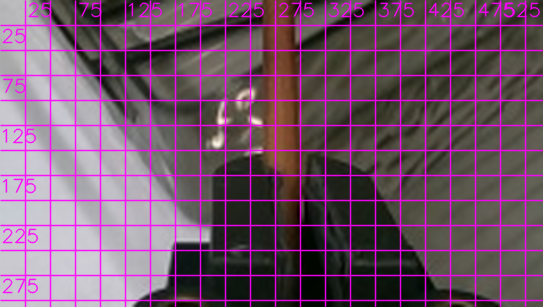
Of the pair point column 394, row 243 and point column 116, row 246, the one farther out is point column 116, row 246.
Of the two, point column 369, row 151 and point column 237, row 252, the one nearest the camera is point column 237, row 252.
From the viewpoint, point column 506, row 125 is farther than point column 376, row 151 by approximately 2 in.
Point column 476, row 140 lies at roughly 10 in from the camera.
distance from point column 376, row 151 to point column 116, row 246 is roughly 4 in
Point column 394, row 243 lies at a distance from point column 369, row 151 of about 5 in.
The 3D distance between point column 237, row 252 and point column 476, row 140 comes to 8 in.
